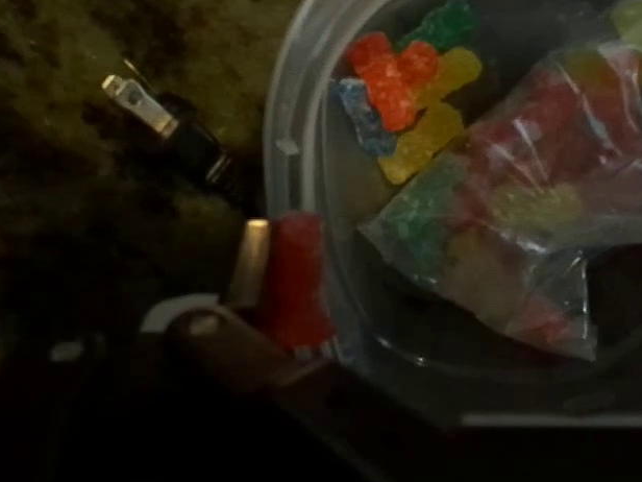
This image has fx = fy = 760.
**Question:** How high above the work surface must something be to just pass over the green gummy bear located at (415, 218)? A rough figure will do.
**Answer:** 1in

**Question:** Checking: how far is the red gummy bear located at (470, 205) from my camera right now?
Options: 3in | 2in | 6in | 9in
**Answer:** 9in

